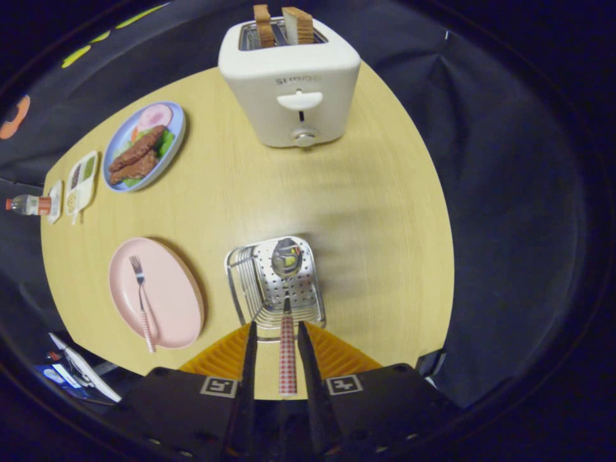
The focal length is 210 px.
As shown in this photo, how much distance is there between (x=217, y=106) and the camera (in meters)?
0.276

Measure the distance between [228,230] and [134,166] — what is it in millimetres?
215

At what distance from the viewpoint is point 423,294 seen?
0.264 meters

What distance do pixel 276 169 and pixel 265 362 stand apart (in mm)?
332

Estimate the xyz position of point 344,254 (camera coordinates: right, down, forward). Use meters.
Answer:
(0.049, 0.035, 0.267)

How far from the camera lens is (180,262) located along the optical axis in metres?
0.237

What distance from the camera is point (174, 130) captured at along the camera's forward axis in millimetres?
262

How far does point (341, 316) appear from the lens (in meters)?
0.258

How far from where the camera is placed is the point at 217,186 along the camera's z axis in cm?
27.1

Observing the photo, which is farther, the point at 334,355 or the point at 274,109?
the point at 274,109

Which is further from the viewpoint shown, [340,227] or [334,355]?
[340,227]

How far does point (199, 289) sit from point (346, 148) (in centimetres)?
31.9

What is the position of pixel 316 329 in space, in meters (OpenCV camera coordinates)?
(0.007, 0.075, 0.124)

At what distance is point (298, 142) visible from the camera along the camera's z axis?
0.238 meters

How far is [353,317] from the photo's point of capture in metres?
0.258

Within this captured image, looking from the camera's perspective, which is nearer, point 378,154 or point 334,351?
point 334,351

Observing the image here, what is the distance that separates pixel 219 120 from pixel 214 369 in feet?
1.221

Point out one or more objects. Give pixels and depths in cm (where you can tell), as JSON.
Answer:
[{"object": "pink plate", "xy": [179, 308], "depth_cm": 24.7}, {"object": "fork", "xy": [142, 302], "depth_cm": 24.4}, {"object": "wire holder", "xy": [276, 285]}, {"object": "white toaster", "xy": [292, 87], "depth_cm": 13.1}, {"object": "bottle", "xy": [26, 205]}, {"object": "pale wooden table", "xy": [378, 212], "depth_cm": 27.6}]
